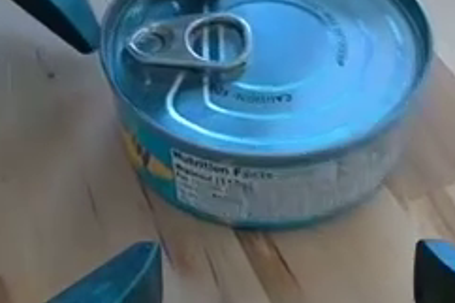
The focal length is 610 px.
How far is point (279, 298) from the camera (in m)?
0.15
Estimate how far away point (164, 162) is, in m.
0.15
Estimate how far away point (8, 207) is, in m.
0.17
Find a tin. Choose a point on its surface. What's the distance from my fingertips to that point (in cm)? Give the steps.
Where the fingertips would meet: at (300, 265), depth ≈ 10.9 cm
Tin: at (267, 78), depth ≈ 15.5 cm
Ahead = object depth - fingertip depth = 15.5 - 10.9 = 4.6 cm
Right of the fingertips ≈ -0.4 cm
Down from the fingertips ≈ -3.9 cm
Total distance = √(ahead² + right² + down²) = √(4.6² + (-0.4)² + (-3.9)²) = 6.0 cm
